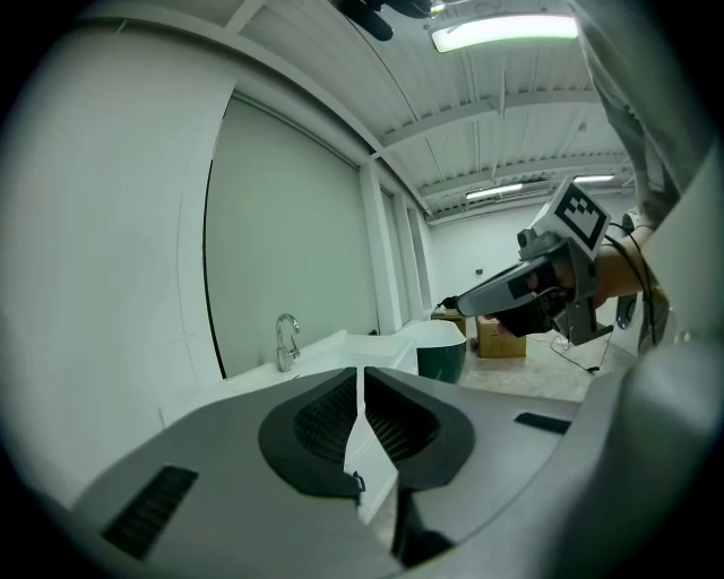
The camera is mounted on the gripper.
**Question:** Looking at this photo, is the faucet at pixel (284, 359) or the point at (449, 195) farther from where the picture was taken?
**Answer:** That would be the point at (449, 195).

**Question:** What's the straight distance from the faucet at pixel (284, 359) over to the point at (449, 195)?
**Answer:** That's roughly 423.2 cm.

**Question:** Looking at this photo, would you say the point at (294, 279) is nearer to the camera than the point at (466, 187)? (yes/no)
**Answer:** Yes

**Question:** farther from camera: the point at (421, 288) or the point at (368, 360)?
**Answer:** the point at (421, 288)

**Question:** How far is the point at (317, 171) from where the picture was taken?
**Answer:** Estimated at 128.4 cm.

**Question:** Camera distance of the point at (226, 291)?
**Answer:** Somewhere near 68.4 cm.

